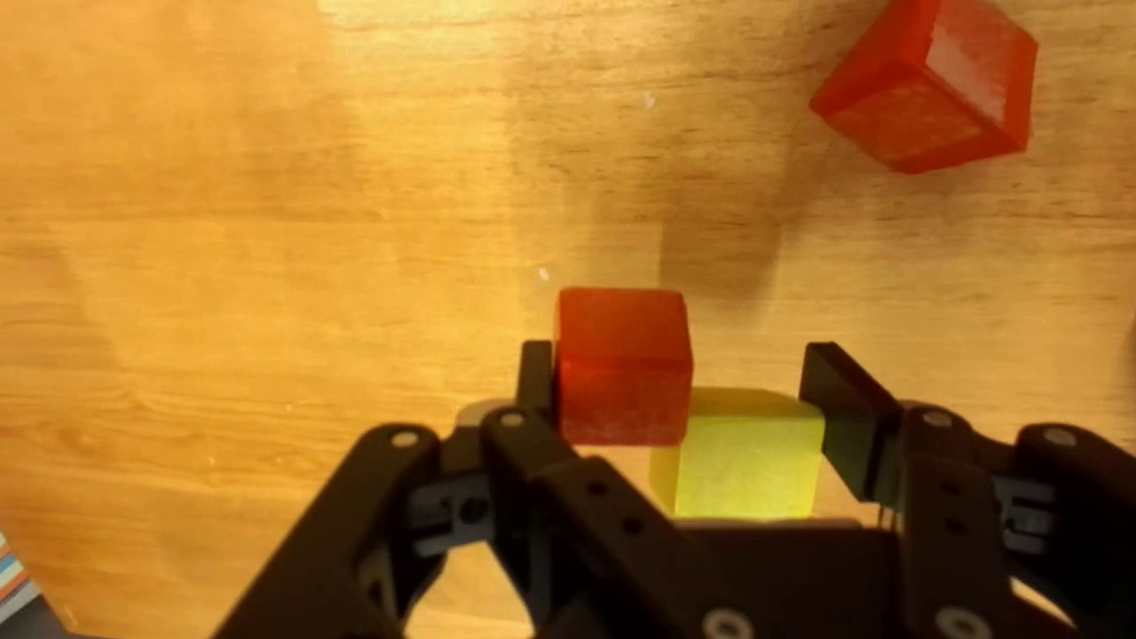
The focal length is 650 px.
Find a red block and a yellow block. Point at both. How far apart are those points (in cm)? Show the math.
Red block: pixel (625, 360), depth ≈ 14.3 cm
Yellow block: pixel (739, 471), depth ≈ 15.7 cm
Offset across the image ≈ 4.0 cm
Depth offset = 15.7 − 14.3 = 1.4 cm
Total distance = √(offset across the image² + depth offset²) = √(4.0² + 1.4²) = 4.2 cm
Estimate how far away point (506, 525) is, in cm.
11.8
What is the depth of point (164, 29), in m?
0.222
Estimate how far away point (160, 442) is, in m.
0.330
